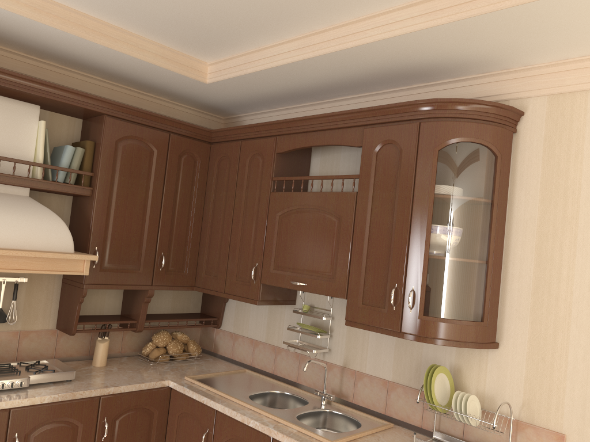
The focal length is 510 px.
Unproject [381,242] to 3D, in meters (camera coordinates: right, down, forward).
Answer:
(0.39, 0.09, 2.30)

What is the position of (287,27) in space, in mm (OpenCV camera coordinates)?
(-32, -866, 2282)

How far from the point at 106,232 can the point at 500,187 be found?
2021mm

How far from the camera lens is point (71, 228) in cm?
293

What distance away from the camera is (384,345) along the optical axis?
8.43ft

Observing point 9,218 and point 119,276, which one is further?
point 119,276

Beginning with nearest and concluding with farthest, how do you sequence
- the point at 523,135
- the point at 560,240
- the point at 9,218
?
the point at 560,240 → the point at 523,135 → the point at 9,218

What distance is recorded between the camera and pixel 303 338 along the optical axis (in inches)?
116

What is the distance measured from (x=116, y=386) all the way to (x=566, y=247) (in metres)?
2.18

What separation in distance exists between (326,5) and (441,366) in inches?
62.5

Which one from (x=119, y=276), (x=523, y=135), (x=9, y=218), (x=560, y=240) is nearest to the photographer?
(x=560, y=240)

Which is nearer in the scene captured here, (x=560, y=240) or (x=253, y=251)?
(x=560, y=240)

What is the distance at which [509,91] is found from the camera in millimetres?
2246

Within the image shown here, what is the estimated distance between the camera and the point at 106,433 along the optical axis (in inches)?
98.4

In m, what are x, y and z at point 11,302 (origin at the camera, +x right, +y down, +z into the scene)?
(-1.53, 0.44, 2.75)

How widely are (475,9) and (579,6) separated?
324 mm

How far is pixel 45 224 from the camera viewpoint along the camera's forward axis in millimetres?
2538

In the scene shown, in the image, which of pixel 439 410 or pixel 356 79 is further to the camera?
pixel 356 79

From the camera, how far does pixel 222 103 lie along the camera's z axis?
3.30m

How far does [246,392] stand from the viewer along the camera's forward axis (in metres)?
2.69

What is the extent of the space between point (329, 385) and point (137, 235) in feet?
4.49

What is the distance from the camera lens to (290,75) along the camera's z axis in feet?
8.55

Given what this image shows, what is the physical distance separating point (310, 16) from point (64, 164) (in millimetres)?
1508
